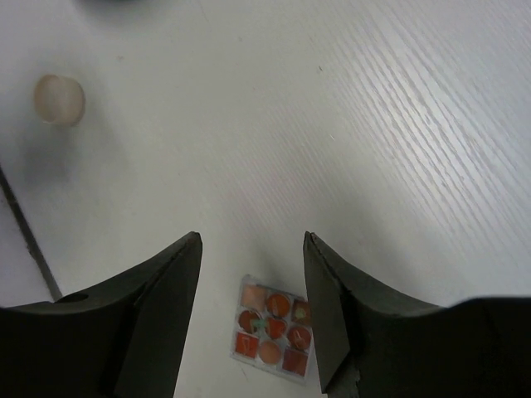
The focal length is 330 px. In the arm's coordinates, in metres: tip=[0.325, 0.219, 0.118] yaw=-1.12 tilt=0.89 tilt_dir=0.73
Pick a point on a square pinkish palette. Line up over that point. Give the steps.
Square pinkish palette: pixel (271, 335)
Spot straight below the gripper: (301, 220)
Offset right in the image ≈ -0.022 m
Offset up in the image ≈ -0.094 m
Image right, in the arm's axes = (cos(yaw), sin(yaw)) = (cos(-1.12), sin(-1.12)) = (0.436, -0.900)
Image up, in the arm's axes = (-sin(yaw), cos(yaw)) = (0.900, 0.436)
Move = offset right · image right + offset up · image up = -0.022 · (0.436, -0.900) + (-0.094) · (0.900, 0.436) = (-0.094, -0.021) m
New position = tip + move = (0.325, 0.219) + (-0.094, -0.021) = (0.231, 0.198) m
Distance to move = √((-0.094)² + (-0.021)²) = 0.096 m
Lined up already (within 0.02 m)? 0.096 ≥ 0.02, so no
